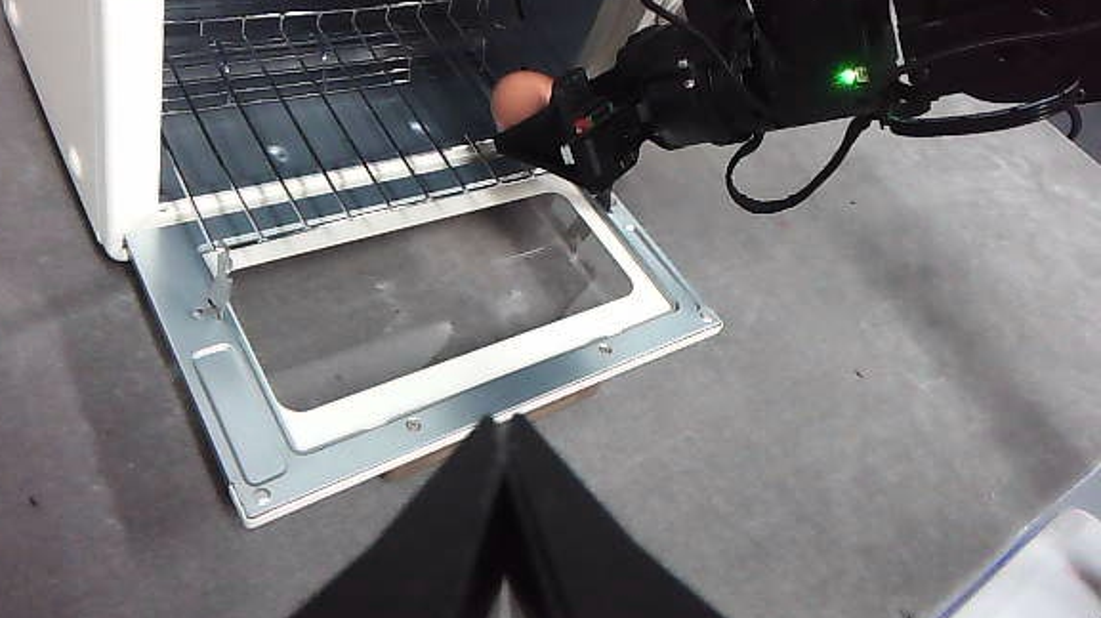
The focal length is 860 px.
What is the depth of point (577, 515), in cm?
8.8
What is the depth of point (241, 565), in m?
0.38
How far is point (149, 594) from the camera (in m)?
0.36
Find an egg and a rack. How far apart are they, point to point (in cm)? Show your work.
Egg: pixel (523, 96), depth ≈ 51.3 cm
Rack: pixel (302, 96), depth ≈ 56.7 cm
Offset across the image ≈ 14.4 cm
Depth offset = 56.7 - 51.3 = 5.4 cm
Distance = √(offset across the image² + depth offset²) = √(14.4² + 5.4²) = 15.4 cm
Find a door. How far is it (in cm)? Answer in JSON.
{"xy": [436, 403], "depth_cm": 42.2}
